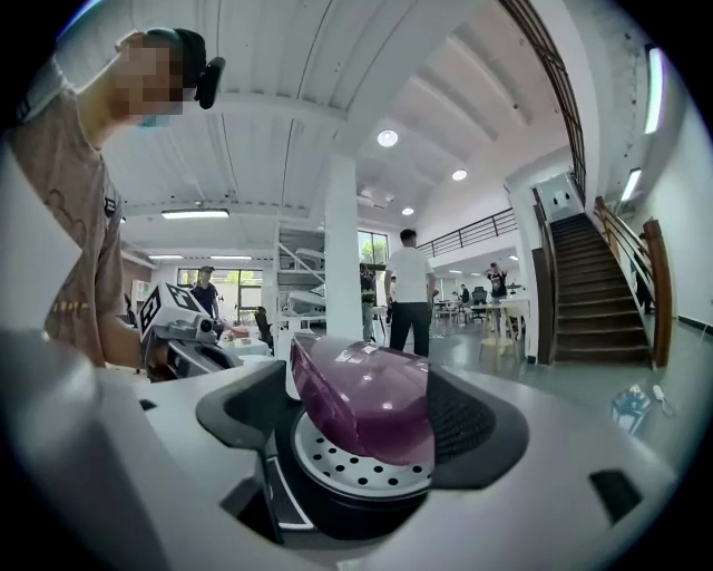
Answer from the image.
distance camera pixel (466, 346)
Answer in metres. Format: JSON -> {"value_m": 2.652}
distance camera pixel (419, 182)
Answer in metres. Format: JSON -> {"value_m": 6.581}
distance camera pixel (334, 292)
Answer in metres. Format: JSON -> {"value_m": 1.378}
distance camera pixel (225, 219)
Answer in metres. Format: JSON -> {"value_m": 2.869}
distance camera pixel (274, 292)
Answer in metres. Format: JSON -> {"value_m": 1.359}
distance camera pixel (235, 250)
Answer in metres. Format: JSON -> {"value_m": 4.241}
